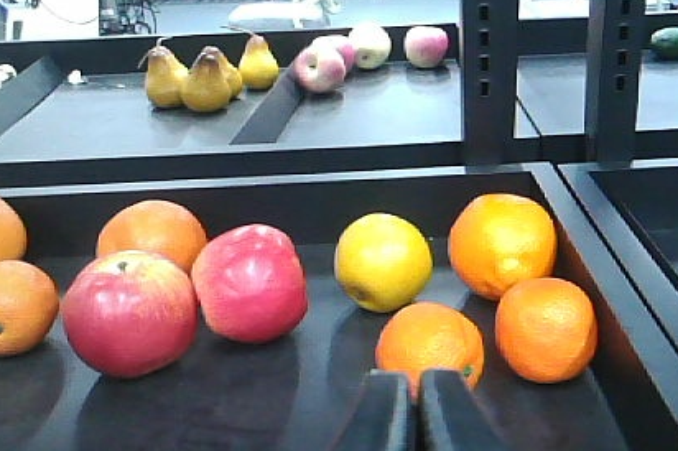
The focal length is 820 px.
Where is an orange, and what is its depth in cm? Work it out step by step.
Location: (428, 346)
Endpoints: (376, 348), (484, 348)
Size in the image = 484 - 376 = 108 px
Real size ~ 7.4 cm
Distance = focal length * real size / size in the image = 820 * 7.4 / 108 = 56.2 cm
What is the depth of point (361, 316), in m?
0.691
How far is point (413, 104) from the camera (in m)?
1.289
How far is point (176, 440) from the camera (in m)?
0.546
